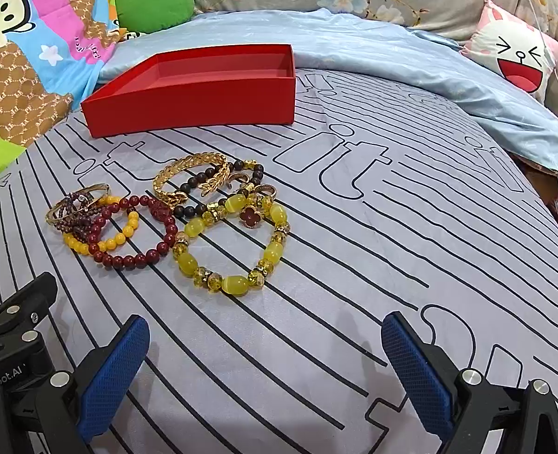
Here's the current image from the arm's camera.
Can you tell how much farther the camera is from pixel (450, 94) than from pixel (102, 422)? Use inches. 15 inches
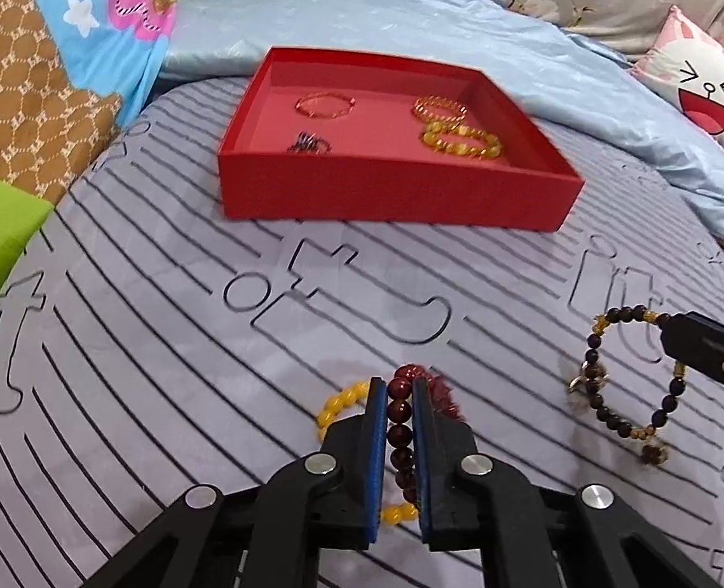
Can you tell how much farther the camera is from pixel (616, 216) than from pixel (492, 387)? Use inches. 5 inches
